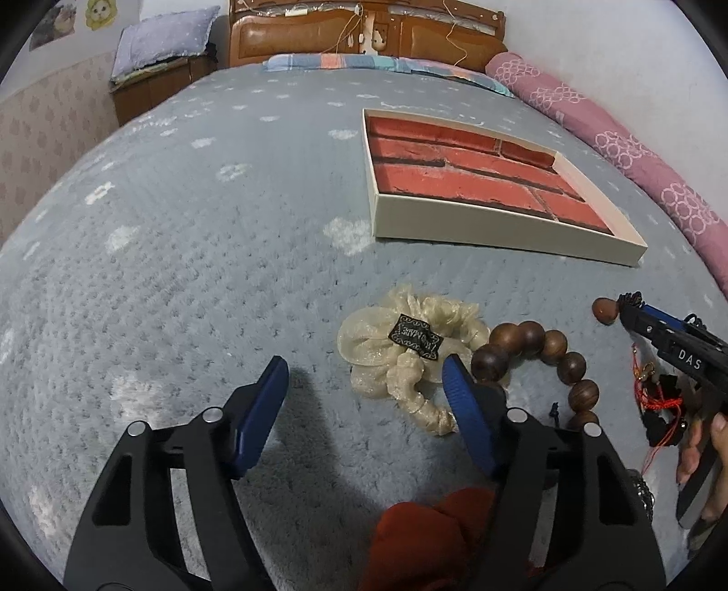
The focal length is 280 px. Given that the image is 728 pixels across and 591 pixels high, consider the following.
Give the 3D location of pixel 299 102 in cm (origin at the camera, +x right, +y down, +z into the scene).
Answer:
(-13.3, -38.6, 47.5)

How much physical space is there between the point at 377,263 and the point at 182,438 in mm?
147

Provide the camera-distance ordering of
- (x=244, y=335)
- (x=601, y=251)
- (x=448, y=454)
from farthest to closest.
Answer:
(x=601, y=251)
(x=244, y=335)
(x=448, y=454)

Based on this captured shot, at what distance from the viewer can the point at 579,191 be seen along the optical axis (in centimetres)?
31.3

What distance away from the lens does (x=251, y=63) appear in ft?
3.679

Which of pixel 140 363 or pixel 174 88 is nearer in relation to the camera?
pixel 140 363

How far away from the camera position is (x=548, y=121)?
82.3 centimetres

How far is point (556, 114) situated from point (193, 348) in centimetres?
143.0

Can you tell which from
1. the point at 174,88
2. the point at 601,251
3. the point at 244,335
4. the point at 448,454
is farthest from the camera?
the point at 174,88

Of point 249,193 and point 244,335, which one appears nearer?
point 244,335

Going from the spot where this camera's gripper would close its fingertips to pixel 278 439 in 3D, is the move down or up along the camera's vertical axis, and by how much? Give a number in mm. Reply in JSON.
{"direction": "down", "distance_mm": 30}

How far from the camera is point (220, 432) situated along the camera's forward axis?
0.208 ft

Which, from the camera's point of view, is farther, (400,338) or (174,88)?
(174,88)

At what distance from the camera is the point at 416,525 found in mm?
66

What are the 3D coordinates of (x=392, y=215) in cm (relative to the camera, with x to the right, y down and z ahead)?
(1.9, -4.9, 17.9)

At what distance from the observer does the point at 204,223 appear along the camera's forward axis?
0.190 m

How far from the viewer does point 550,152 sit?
0.348 m

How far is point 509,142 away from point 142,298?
1.566 feet

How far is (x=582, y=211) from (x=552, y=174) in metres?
0.103

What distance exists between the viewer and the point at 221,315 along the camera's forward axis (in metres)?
0.141

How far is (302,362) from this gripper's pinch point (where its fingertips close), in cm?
2.9

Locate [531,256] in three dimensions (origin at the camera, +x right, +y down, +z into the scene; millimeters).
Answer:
(138, -28, 202)

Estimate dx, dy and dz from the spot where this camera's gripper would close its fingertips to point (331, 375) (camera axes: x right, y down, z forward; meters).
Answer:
(-0.015, 0.006, -0.002)

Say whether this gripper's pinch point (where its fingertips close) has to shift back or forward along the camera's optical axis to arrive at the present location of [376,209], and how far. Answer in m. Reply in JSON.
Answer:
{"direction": "forward", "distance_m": 0.045}

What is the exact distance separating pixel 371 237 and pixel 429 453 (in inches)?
5.62

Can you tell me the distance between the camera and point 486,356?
4.60 inches

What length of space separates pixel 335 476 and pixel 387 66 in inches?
57.18
